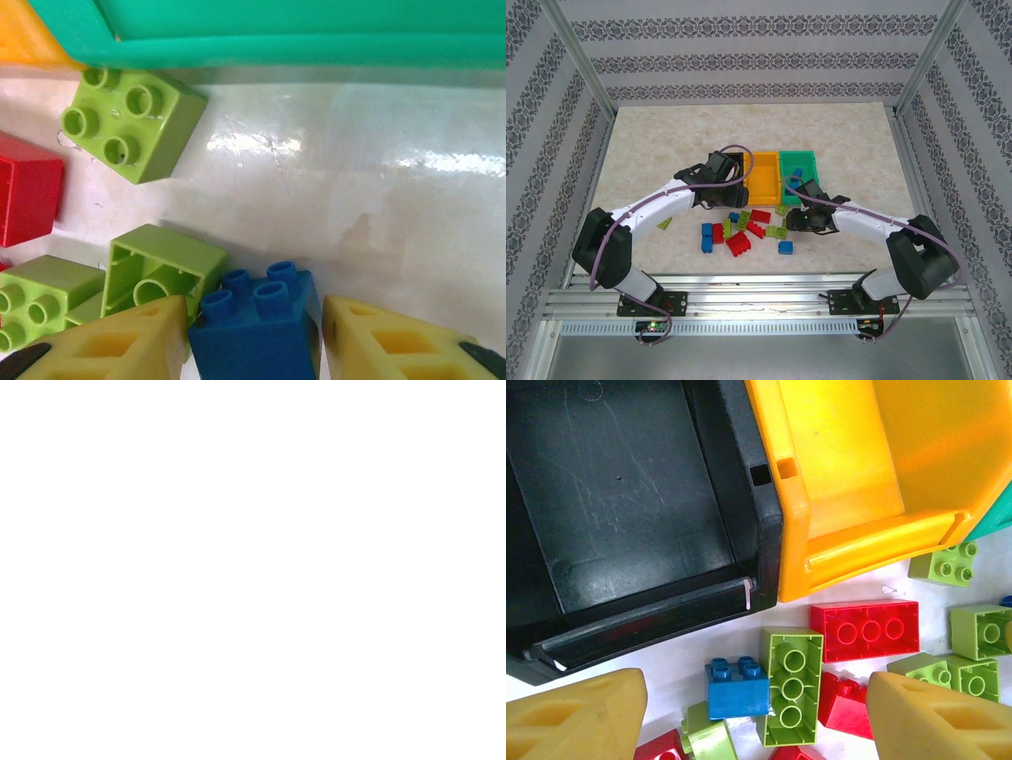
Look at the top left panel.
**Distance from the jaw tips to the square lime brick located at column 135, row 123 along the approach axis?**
Looks like 22 millimeters.

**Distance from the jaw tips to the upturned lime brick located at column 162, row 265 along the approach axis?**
Looks like 13 millimeters.

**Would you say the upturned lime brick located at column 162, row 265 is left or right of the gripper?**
Left, judging by the image.

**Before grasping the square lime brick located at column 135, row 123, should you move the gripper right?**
No.

